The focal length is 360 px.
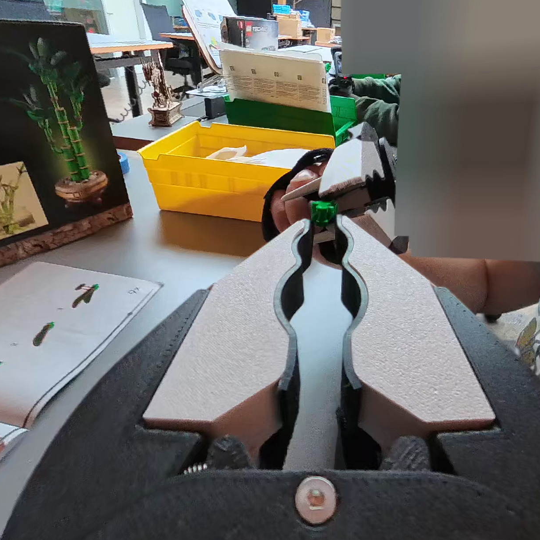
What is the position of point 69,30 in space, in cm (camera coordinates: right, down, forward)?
(-23.2, -29.1, 45.7)

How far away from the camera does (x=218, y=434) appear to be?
2.65 inches

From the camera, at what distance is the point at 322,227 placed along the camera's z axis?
14.7 cm

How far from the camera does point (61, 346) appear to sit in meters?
0.394

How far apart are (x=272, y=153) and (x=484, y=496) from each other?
0.676m

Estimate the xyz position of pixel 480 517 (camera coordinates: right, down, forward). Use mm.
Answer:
(29, 33, 46)

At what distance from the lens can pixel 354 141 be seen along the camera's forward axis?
0.191 metres

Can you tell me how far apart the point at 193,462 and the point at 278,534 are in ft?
0.068

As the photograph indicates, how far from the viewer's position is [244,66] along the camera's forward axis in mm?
794

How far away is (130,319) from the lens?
1.381ft

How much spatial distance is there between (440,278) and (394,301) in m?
0.316

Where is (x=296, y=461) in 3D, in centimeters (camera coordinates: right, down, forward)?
(2.5, 14.5, 28.2)

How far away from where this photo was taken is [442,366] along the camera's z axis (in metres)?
0.070

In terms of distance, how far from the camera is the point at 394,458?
0.057 m

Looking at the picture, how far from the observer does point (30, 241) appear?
1.700 feet

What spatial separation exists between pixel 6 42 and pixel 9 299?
0.279m
